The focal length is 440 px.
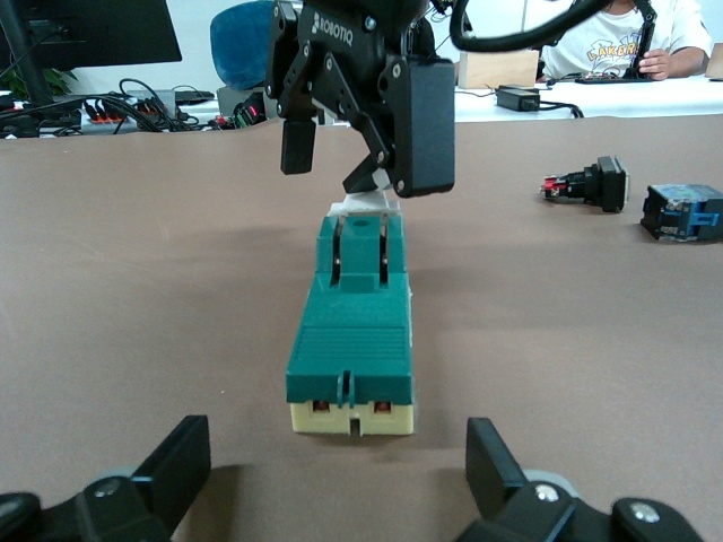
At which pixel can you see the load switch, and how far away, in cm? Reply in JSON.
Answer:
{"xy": [349, 339], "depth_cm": 16.1}

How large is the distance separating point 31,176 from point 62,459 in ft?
1.574

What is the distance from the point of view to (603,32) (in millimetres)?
1462

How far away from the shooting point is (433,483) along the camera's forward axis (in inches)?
5.58

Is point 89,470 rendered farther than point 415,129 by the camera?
No

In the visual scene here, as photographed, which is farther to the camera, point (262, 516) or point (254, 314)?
point (254, 314)

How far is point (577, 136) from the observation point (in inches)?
23.78

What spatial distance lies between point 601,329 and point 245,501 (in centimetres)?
17.7

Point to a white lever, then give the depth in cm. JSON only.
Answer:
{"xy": [364, 204], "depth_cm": 23.7}

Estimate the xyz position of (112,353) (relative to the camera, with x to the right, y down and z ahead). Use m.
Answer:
(-0.120, 0.037, 0.207)

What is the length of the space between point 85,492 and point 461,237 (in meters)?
0.263

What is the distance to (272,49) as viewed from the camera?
0.864 ft

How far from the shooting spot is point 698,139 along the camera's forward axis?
1.832 ft

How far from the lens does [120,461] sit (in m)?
0.153

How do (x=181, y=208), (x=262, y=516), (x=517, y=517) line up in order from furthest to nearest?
(x=181, y=208) > (x=262, y=516) > (x=517, y=517)

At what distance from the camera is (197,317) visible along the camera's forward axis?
232mm

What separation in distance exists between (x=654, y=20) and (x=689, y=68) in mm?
212

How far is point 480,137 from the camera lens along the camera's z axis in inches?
23.98

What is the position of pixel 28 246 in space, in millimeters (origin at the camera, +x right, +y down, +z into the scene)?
(-250, -22, 323)
